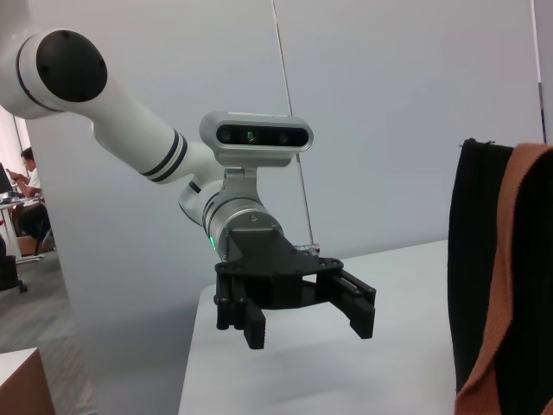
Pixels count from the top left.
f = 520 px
Q1. Distance from camera to the point at (103, 79): does it exceed 21 centimetres? Yes or no?
A1. yes

Q2. Distance from camera to the point at (322, 121): does it exceed 60 centimetres? Yes or no?
A2. yes

Q3. Distance from camera to the point at (393, 103): does it exceed 200 centimetres? Yes or no?
A3. no

